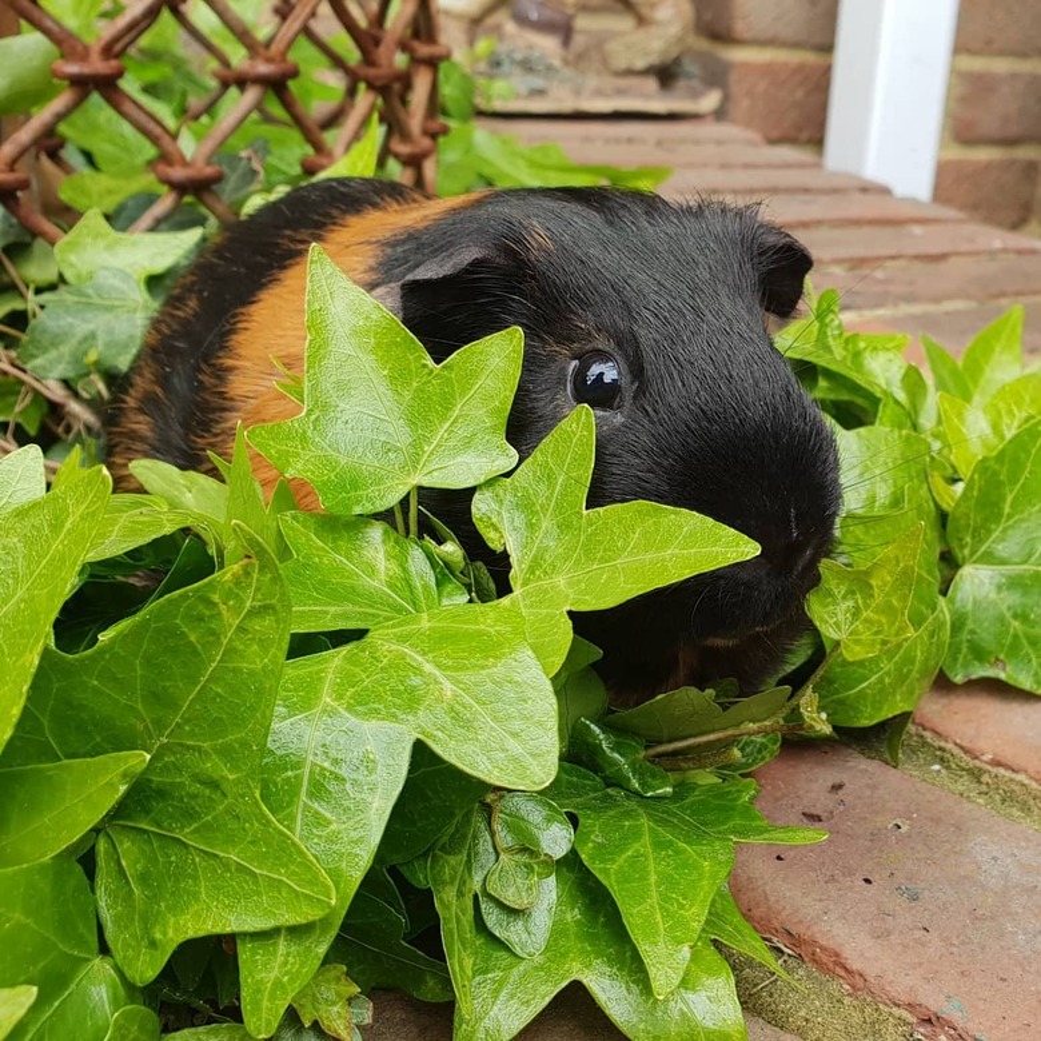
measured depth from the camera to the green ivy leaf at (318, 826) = 288 millimetres
